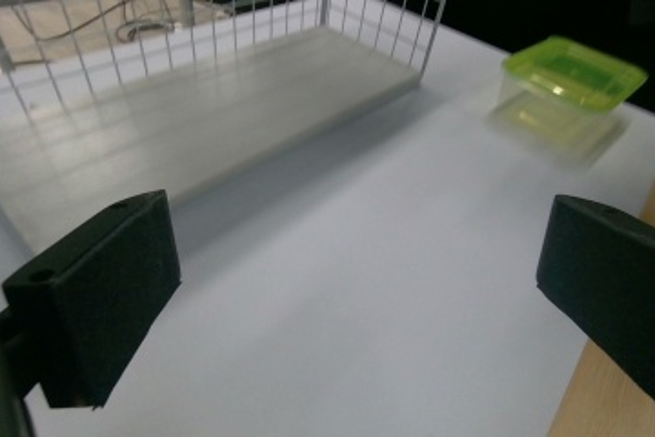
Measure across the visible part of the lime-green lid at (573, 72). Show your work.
Real span ≈ 11.8 cm
Opposite edges: (515, 53), (632, 93)
Apparent span = √((632 − 515)² + (93 − 53)²) = 124 px
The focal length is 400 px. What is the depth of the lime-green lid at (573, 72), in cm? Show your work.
Distance from the camera = focal length × real span / apparent span = 400 × 11.8 / 124 = 38.1 cm
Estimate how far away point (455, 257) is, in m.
0.278
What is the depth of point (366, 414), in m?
0.198
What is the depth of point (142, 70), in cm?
38.5
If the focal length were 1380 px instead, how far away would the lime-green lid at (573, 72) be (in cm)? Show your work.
Distance from the camera = focal length × real span / apparent span = 1380 × 11.8 / 124 = 131.3 cm
